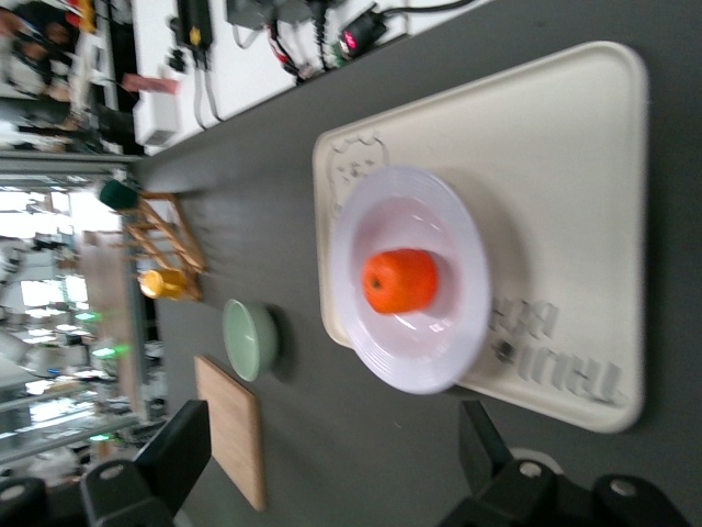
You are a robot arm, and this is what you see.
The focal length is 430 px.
Q: For grasp planning: is the width of the orange @ (x=400, y=280) less than 7 inches?
1) No 2) Yes
A: 2) Yes
Q: Relative to the photo, should the orange @ (x=400, y=280) be pushed down or up so it arrives at the tray @ (x=548, y=165)?
1) down 2) up
A: 2) up
Q: Is the orange @ (x=400, y=280) found to the left or right of the tray @ (x=548, y=165) in this wrist-cam image?
1) right 2) left
A: 2) left
Q: From the camera's view, to reach the tray @ (x=548, y=165), which way must the plate @ (x=428, y=351) travel horizontally?
1) left 2) right
A: 2) right
Q: Vertically in the frame, which direction is the plate @ (x=428, y=351) from the tray @ (x=548, y=165): down or up?
1) up 2) down
A: 2) down
